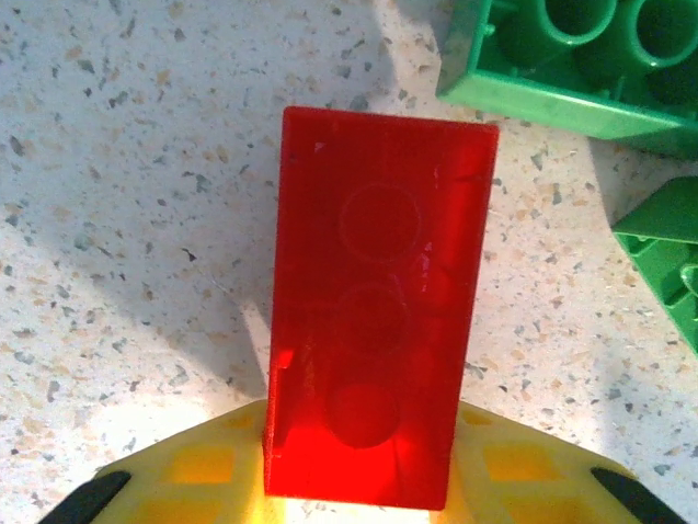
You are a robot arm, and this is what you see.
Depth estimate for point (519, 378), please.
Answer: 10.2cm or so.
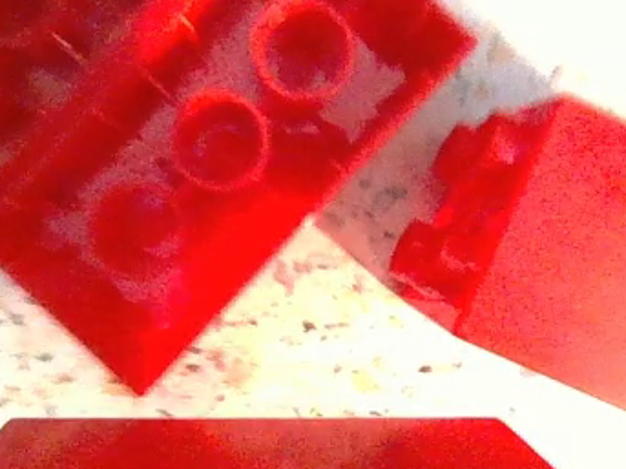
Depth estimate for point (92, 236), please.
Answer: 9.1cm or so.
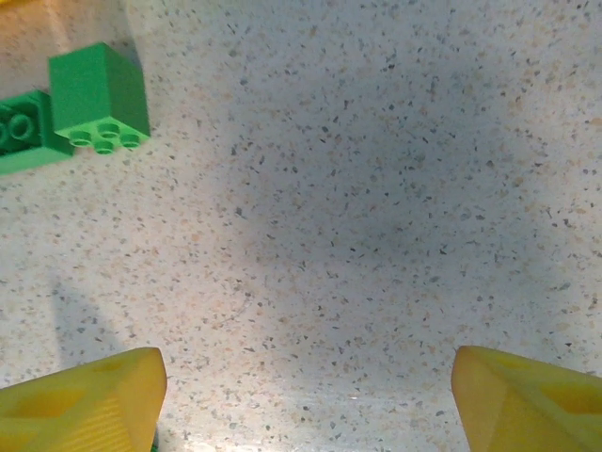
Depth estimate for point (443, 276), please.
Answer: 16.6cm or so.
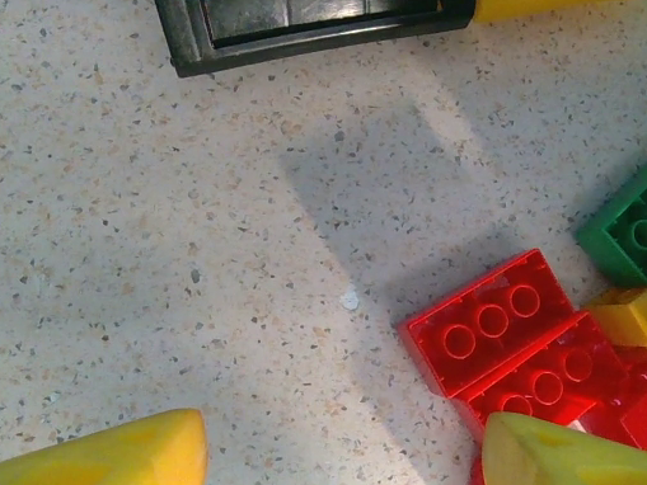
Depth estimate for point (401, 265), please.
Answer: 21.1cm or so.
